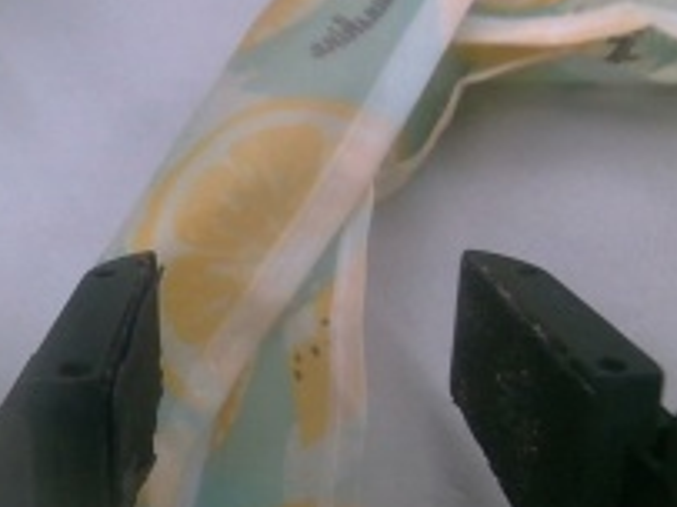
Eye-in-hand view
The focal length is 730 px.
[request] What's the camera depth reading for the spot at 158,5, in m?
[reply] 0.187 meters
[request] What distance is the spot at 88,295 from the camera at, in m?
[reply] 0.081 meters
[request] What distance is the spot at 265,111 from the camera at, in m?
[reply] 0.101 meters
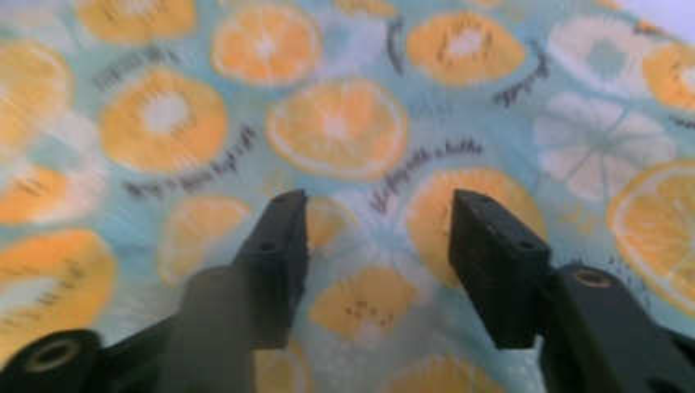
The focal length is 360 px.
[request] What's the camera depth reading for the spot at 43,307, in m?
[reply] 0.106 meters
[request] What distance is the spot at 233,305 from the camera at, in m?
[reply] 0.061 meters
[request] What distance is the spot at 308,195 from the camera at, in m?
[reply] 0.122 meters
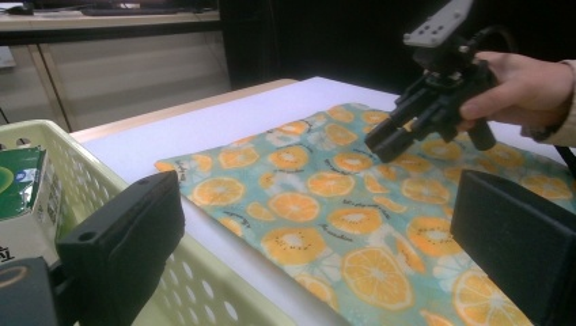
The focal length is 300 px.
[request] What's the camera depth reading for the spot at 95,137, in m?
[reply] 0.450 meters
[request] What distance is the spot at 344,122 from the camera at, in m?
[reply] 0.454 meters
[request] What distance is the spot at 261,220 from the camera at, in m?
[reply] 0.259 meters
